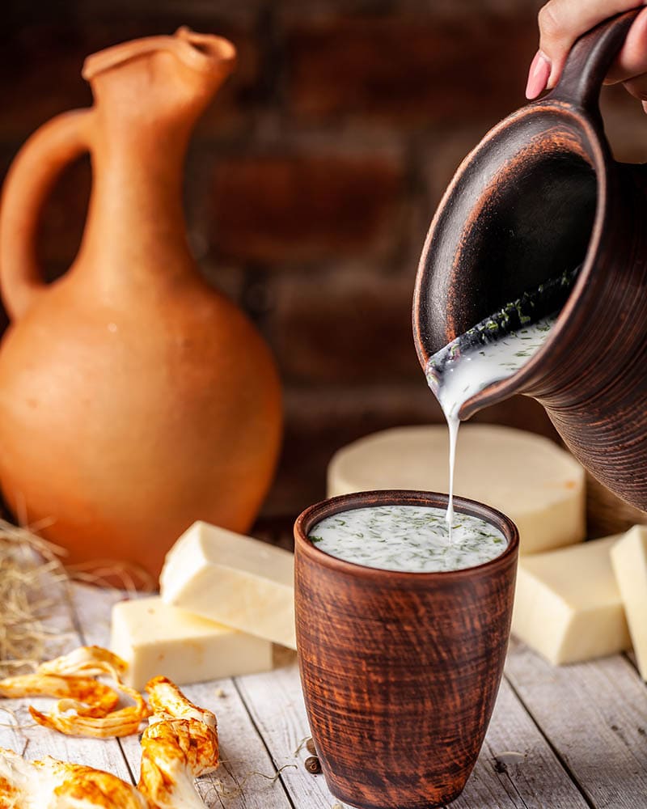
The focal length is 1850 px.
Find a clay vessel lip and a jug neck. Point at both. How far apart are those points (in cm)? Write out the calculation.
Clay vessel lip: at (589, 260), depth ≈ 62.6 cm
Jug neck: at (137, 208), depth ≈ 86.4 cm
Difference in the image plane ≈ 18.2 cm
Depth difference = 86.4 - 62.6 = 23.8 cm
Straight-line distance = √(difference in the image plane² + depth difference²) = √(18.2² + 23.8²) = 30.0 cm
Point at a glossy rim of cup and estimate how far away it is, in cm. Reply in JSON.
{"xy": [401, 500], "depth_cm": 72.1}
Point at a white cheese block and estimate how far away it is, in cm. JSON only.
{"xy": [478, 475], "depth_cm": 91.3}
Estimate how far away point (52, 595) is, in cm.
87.8
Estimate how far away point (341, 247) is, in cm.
107.4
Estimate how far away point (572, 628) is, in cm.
81.1
